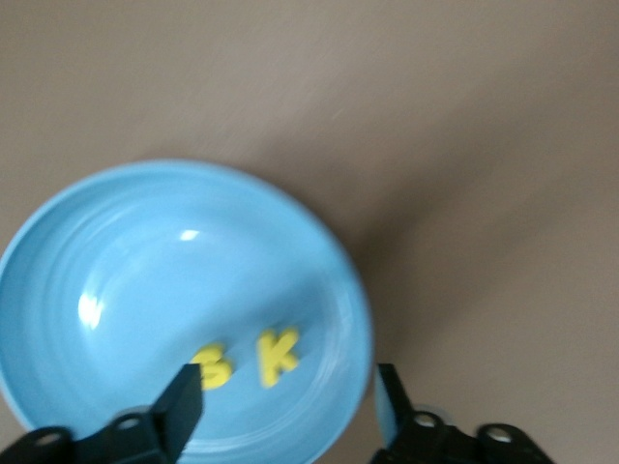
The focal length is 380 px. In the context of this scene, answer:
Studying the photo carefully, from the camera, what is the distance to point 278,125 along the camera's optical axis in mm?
194

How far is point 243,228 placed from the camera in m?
0.20

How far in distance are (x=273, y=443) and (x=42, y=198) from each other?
0.624ft

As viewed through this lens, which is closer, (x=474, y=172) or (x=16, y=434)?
(x=474, y=172)

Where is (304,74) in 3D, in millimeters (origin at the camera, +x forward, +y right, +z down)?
(189, -4, -82)

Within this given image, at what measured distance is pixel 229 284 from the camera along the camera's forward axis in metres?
0.21

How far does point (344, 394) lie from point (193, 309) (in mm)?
97

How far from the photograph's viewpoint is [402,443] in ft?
0.32

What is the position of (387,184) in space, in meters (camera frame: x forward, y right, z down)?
(0.203, 0.040, -0.028)

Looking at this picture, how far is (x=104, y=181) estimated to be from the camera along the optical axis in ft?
0.58

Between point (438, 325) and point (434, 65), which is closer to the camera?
point (434, 65)

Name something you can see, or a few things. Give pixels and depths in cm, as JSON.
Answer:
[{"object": "blue plate", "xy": [116, 250], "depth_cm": 20.2}]

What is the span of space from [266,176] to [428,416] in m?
0.14

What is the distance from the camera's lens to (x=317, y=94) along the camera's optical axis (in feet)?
0.63

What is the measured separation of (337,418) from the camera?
20.9 cm

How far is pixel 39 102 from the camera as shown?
0.19 meters

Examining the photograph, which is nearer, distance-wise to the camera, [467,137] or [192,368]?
[192,368]

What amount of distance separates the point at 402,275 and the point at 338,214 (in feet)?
0.17
